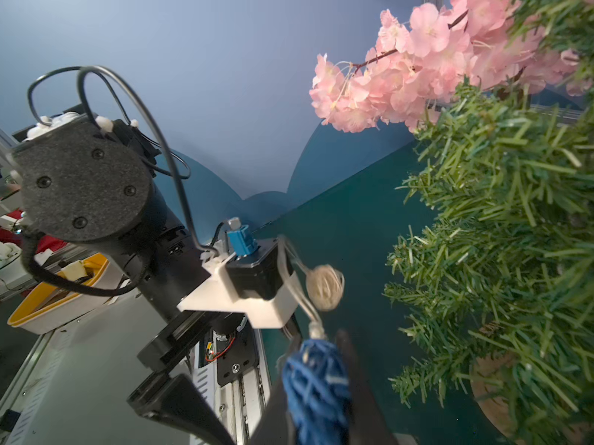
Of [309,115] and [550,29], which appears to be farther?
[309,115]

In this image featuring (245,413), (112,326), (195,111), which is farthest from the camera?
(112,326)

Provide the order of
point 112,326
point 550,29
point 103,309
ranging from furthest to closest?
point 103,309
point 112,326
point 550,29

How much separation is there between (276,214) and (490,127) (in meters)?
0.705

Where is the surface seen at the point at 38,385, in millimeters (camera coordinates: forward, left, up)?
(616, 580, -341)

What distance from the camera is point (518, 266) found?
0.144 m

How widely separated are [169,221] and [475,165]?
210 millimetres

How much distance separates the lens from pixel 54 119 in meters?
0.152

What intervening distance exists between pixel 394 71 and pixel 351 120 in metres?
0.066

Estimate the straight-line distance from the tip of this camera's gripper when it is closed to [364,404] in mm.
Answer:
31

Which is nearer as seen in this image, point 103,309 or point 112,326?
point 112,326

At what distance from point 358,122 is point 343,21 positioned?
465 mm

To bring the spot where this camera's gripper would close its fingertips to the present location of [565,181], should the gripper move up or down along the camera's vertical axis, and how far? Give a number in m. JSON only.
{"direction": "up", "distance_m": 0.064}

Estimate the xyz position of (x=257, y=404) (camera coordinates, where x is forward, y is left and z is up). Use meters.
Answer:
(0.396, 0.059, -0.258)

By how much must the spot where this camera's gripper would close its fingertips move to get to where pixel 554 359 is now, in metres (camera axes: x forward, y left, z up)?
(0.025, -0.120, -0.018)

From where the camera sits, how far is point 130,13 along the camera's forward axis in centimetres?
50.4

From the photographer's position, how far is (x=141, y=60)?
541 mm

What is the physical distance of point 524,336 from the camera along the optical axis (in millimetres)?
132

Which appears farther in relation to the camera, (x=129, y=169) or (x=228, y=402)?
(x=228, y=402)

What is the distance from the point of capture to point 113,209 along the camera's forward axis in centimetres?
14.5

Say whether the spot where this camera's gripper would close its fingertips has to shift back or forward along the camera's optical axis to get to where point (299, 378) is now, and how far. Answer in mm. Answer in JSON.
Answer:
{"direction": "back", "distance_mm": 23}

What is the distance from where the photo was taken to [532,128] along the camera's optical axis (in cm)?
10.8

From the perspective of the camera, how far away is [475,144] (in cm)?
12.2

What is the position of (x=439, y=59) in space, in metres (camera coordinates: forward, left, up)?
(0.247, -0.150, 0.161)

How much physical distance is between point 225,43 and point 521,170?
0.633m

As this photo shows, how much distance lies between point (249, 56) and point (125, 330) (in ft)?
2.242

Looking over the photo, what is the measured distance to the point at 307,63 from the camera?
0.618m
